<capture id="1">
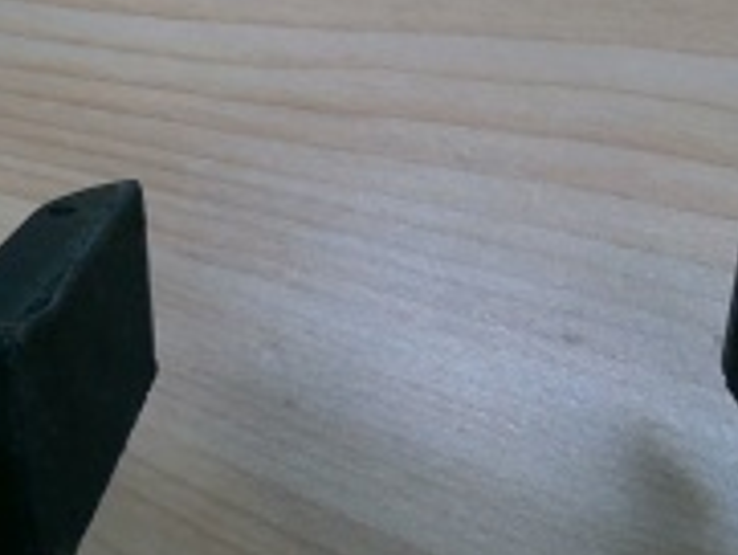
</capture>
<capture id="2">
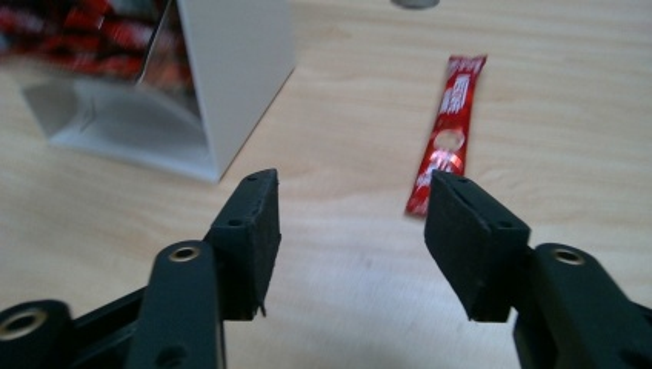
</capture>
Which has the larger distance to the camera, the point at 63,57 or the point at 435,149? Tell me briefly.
The point at 435,149, I'd say.
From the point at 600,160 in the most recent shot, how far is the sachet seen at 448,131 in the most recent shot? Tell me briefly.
Looks like 8.8 cm.
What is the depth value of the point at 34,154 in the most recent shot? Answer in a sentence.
The camera is 22.4 cm from the point at 34,154 in the most recent shot.
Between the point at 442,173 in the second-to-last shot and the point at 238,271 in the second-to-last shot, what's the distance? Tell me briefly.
Just about 3.6 cm.
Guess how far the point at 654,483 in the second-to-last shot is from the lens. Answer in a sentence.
The depth is 11.6 cm.
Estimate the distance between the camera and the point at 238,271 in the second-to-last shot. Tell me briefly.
About 13.4 cm.
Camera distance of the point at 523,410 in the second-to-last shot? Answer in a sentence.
The depth is 12.1 cm.
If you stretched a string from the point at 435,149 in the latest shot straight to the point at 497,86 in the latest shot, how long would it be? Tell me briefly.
Best guess: 8.9 cm.
